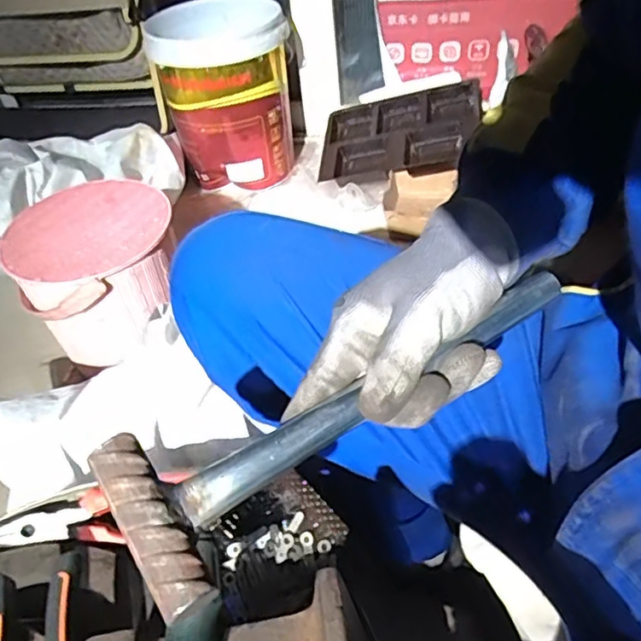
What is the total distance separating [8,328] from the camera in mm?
1100

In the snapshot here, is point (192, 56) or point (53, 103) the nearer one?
point (192, 56)

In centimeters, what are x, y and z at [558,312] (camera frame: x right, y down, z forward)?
(15.6, -0.5, 38.8)

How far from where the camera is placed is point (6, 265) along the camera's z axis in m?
0.834

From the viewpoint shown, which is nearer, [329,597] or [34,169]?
[329,597]

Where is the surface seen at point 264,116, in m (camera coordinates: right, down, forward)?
(-0.113, -0.411, 1.191)

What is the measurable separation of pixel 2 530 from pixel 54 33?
117.8 centimetres

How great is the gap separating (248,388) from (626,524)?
270 mm

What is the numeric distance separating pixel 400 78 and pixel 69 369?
88.1cm

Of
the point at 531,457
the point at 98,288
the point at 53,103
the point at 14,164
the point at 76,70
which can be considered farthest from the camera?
the point at 53,103

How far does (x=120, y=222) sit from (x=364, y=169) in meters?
0.525

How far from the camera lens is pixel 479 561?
51.3cm

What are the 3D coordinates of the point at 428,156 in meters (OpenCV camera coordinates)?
(0.211, -0.322, 1.162)

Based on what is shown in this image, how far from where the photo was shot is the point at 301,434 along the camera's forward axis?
0.285 meters

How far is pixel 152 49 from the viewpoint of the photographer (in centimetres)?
109.1

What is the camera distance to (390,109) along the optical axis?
4.064 ft

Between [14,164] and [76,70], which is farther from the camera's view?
[76,70]

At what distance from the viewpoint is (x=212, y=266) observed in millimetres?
436

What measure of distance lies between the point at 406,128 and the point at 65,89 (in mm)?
847

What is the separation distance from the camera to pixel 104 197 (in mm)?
927

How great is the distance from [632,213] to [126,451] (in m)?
0.240

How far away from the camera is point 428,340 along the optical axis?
0.936ft

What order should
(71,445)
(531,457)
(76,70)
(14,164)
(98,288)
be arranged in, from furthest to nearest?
(76,70), (14,164), (98,288), (71,445), (531,457)
